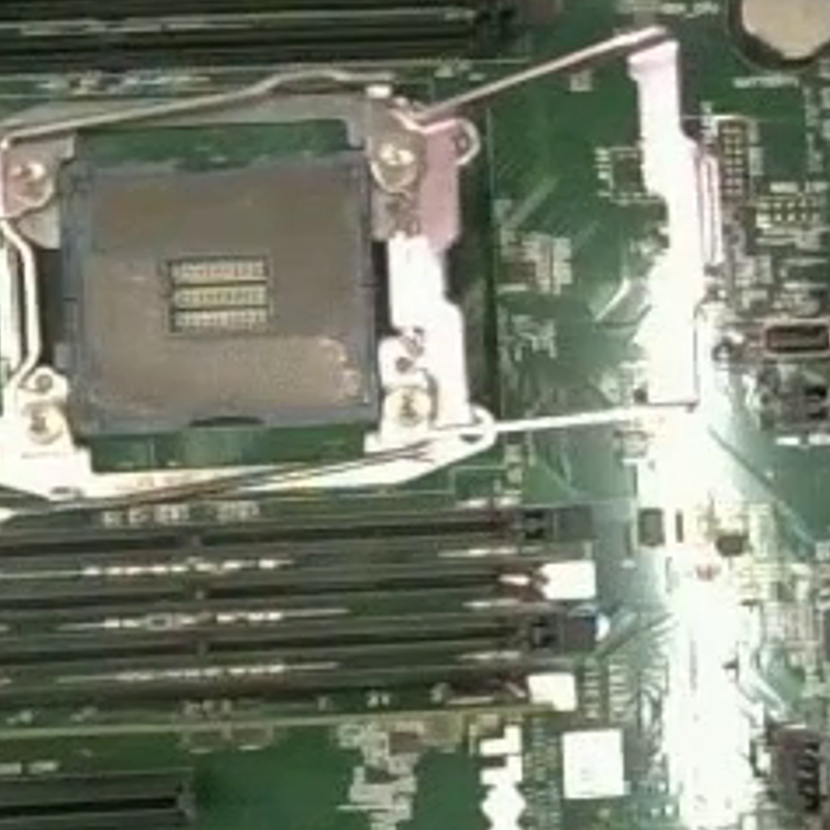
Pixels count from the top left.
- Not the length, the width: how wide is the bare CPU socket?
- 59 millimeters
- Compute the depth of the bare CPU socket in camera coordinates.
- 264 millimeters
